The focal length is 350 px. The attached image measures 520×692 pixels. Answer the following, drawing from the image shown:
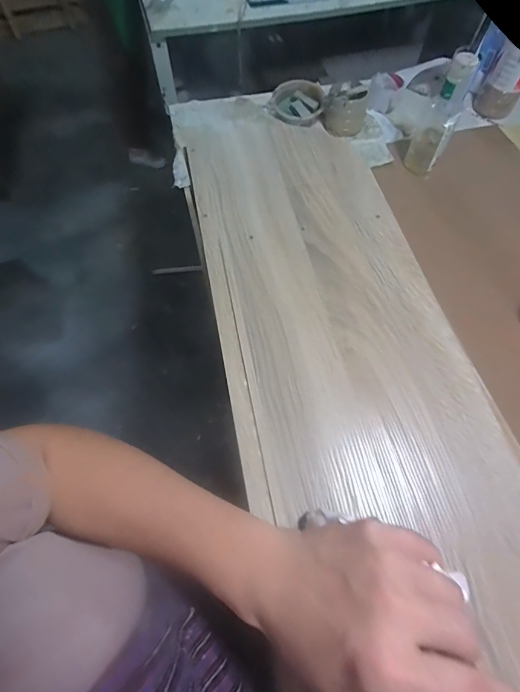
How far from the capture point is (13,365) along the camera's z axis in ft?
5.011

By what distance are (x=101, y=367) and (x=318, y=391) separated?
1.472 m

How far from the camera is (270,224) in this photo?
1.410ft

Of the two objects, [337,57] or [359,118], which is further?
[337,57]

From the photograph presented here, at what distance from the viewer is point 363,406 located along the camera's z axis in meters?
0.327

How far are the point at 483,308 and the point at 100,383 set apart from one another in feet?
4.794

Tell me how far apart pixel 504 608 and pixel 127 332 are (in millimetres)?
1595

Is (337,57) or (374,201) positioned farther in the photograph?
(337,57)

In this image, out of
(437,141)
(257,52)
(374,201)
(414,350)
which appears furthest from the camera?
(257,52)

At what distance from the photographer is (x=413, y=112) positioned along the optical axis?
0.888 metres

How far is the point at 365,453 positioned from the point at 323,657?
0.161 m

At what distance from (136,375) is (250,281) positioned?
132.3 cm

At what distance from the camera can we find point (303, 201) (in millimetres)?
444

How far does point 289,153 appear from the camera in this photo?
0.489m

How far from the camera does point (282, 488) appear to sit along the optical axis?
297 mm

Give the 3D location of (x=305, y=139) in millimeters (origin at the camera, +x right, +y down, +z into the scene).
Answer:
(65, -296, 502)

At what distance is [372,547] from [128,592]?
15.9cm

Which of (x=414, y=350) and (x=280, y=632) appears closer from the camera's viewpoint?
(x=280, y=632)

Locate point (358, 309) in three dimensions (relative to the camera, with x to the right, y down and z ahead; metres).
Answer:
(0.104, -0.038, 0.368)

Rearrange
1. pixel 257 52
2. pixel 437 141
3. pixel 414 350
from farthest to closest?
1. pixel 257 52
2. pixel 437 141
3. pixel 414 350

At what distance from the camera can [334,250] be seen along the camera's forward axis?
41.1cm

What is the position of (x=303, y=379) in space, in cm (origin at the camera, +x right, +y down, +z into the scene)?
(4.3, 3.3, 34.1)

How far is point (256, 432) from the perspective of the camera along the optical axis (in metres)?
0.318
